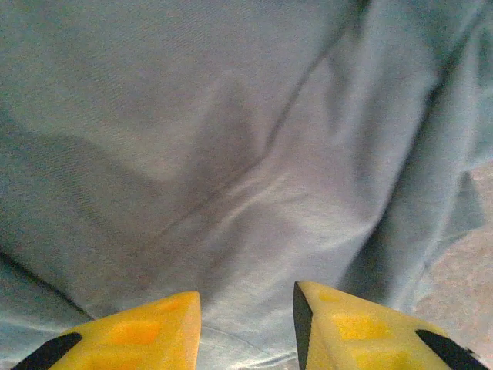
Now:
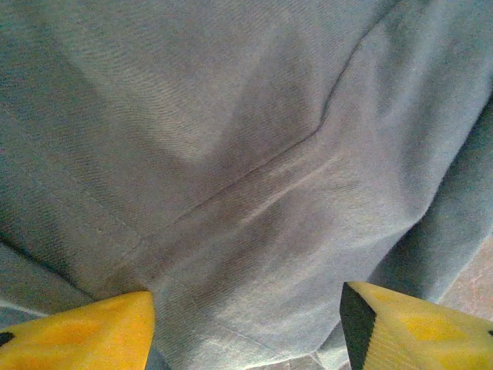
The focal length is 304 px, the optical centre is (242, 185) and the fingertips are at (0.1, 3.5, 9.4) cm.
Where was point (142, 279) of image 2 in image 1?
[133, 289]
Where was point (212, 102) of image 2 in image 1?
[173, 142]
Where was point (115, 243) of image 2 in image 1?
[106, 259]
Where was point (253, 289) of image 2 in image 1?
[230, 293]
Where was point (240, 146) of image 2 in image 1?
[201, 173]
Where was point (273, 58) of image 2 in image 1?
[220, 103]
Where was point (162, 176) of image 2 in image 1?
[140, 200]
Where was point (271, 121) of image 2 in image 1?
[227, 153]
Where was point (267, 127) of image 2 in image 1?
[224, 158]
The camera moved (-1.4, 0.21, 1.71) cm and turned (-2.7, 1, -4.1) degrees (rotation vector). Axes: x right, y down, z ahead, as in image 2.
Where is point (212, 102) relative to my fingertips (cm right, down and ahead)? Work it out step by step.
Match in image 1: (173, 142)
Lens distortion: small
With the camera's turn undone = (173, 142) rotated by (2.7, -1, 4.1) degrees = (171, 122)
Disparity in x = 171 - 212 = -41 px
Pixels from centre = 171 - 242 = -71 px
Depth = (focal length * move right - pixels from centre * move ahead) / disparity = (304 * (-1.4) - (-71) * 1.71) / (-41) = (-425.6 - (-121.41)) / (-41) = -304.19 / (-41) = 7.4 cm
Right of the camera = (x - centre x) * depth / focal length = (212 - 242) * 7.4 / 304 = -0.7 cm
Down from the camera = (y - centre y) * depth / focal length = (102 - 185) * 7.4 / 304 = -2.0 cm
From the fingertips = (right, down, depth) - fingertips = (-0.7, -2.0, 7.4) - (0.1, 3.5, 9.4) = (-0.8, -5.5, -2.0) cm
Would closing now pinch that exact spot? no
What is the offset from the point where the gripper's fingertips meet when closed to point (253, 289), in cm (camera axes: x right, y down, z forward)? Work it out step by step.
Match in image 1: (230, 293)
Lens distortion: small
With the camera's turn undone = (230, 293) rotated by (2.7, -1, 4.1) degrees = (218, 276)
Disparity in x = 218 - 253 = -35 px
Pixels from centre = 218 - 242 = -24 px
Depth = (focal length * move right - pixels from centre * move ahead) / disparity = (304 * (-1.4) - (-24) * 1.71) / (-35) = (-425.6 - (-41.04)) / (-35) = -384.56 / (-35) = 11.0 cm
Right of the camera = (x - centre x) * depth / focal length = (253 - 242) * 11.0 / 304 = 0.4 cm
Down from the camera = (y - centre y) * depth / focal length = (289 - 185) * 11.0 / 304 = 3.8 cm
From the fingertips = (right, down, depth) - fingertips = (0.4, 3.8, 11.0) - (0.1, 3.5, 9.4) = (0.3, 0.3, 1.6) cm
Would closing now pinch that exact spot? maybe
